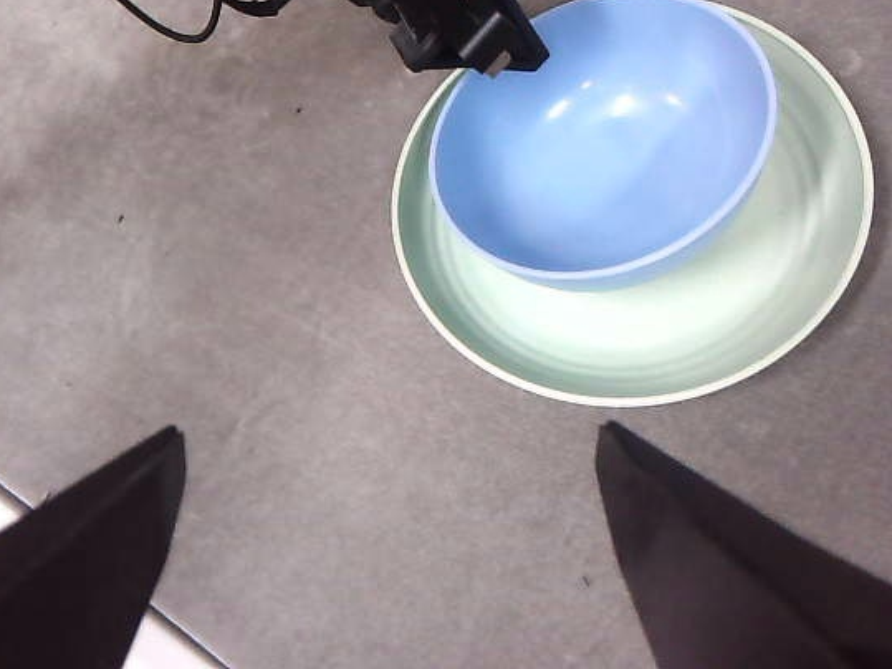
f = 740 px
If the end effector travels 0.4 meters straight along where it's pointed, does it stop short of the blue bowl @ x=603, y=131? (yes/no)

no

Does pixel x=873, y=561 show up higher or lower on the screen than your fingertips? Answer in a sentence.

In the picture, pixel x=873, y=561 appears lower than the fingertips.

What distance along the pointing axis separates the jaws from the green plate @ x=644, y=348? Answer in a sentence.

Moving straight along its axis, the tool tip reaches the level of the green plate after 0.180 meters.

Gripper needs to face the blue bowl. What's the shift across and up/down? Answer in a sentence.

In the wrist camera view, aligning the jaws with the blue bowl takes a move of 0.101 meters to the right and 0.004 meters up.

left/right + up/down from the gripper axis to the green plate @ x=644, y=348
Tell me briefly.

Go 0.107 meters to the right and 0.074 meters down.

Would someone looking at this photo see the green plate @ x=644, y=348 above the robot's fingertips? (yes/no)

Yes.

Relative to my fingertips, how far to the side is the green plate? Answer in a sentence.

The side offset from the fingertips to the green plate works out to 0.107 meters to the right.

